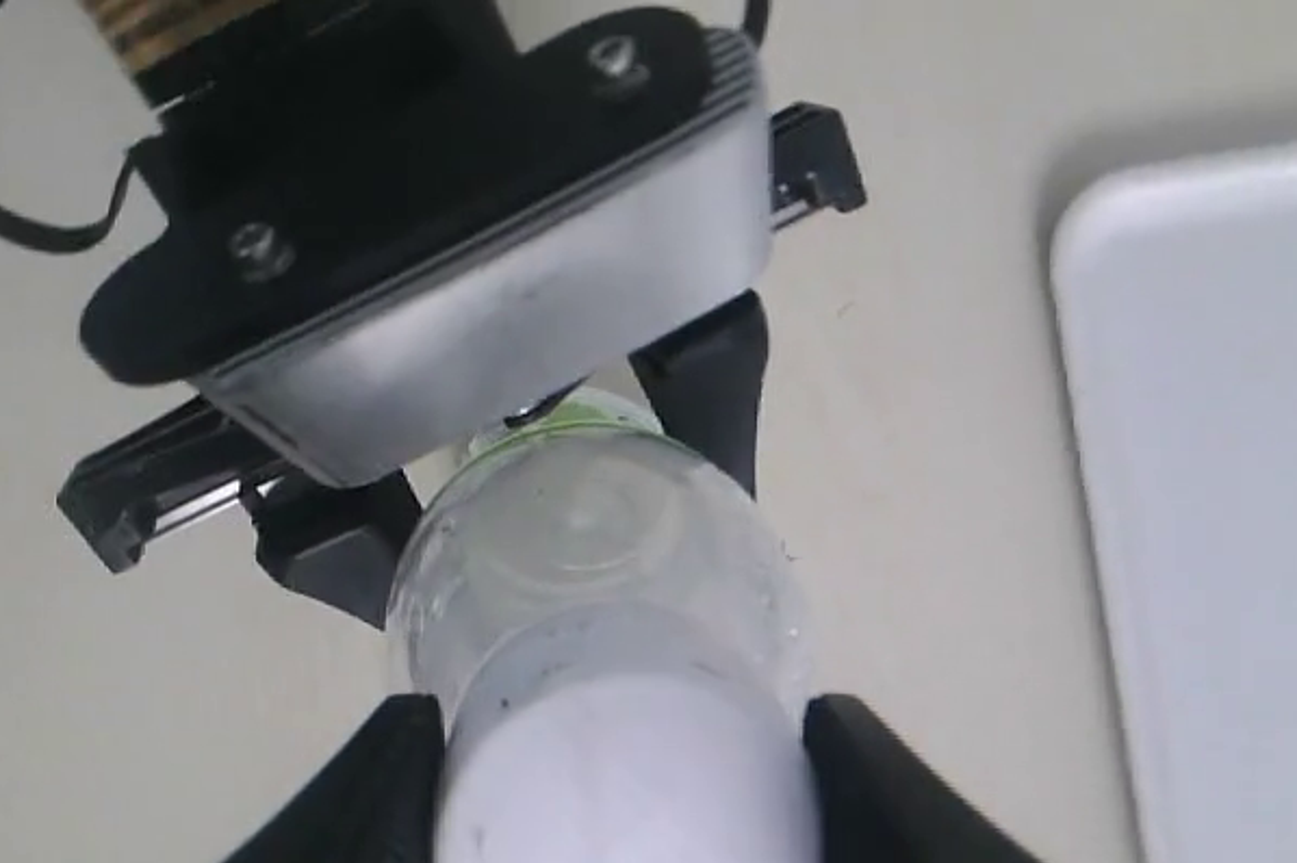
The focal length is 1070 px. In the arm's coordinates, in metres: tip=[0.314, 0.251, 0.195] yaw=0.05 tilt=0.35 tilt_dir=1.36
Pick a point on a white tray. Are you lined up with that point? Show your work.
White tray: pixel (1183, 261)
Spot straight below the gripper: (540, 570)
Gap right in the image ≈ 0.215 m
Gap up in the image ≈ 0.107 m
Image right, in the arm's axes = (cos(yaw), sin(yaw)) = (cos(0.05), sin(0.05)) = (0.999, 0.050)
Image up, in the arm's axes = (-sin(yaw), cos(yaw)) = (-0.050, 0.999)
Move = gap right × image right + gap up × image up = 0.215 × (0.999, 0.050) + 0.107 × (-0.050, 0.999) = (0.209, 0.118) m
Goal = tip + move = (0.314, 0.251) + (0.209, 0.118) = (0.523, 0.369) m
Length of the move = √(0.209² + 0.118²) = 0.240 m
Lined up (within 0.02 m)? 0.240 ≥ 0.02, so no
